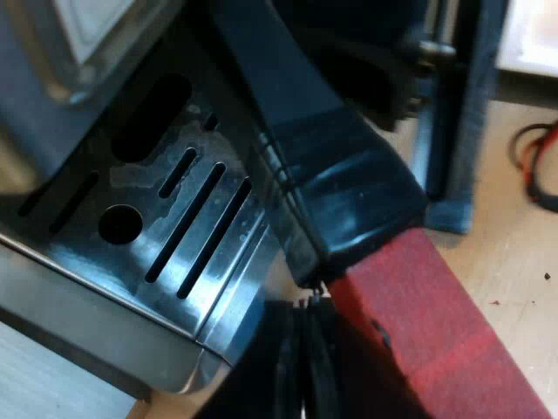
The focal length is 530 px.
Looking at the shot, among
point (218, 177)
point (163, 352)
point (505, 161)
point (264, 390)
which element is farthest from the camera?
point (505, 161)

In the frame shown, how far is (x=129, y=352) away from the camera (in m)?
0.22

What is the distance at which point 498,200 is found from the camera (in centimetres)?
33.2

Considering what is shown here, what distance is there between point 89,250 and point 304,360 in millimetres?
154

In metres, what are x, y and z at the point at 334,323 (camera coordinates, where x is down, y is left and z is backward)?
(0.019, -0.009, -0.101)

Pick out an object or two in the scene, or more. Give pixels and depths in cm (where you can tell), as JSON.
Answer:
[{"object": "shiny steel drip tray", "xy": [175, 253], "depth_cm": 23.2}, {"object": "pale wooden table", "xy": [497, 253], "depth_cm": 31.8}, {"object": "thick dark plastic handle", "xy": [349, 183]}]

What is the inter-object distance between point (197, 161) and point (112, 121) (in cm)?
4.5

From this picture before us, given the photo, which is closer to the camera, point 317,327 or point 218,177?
point 317,327

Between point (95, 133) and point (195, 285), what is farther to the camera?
point (95, 133)

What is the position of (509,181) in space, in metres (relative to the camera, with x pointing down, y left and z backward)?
(-0.027, -0.142, -0.339)

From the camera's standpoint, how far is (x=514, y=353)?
29.6 centimetres

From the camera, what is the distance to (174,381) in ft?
0.71

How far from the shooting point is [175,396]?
0.24m

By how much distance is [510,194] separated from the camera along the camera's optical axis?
335mm

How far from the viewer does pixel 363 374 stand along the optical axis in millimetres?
84

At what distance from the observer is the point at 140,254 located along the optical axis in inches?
9.05

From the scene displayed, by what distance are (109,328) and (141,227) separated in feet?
0.15
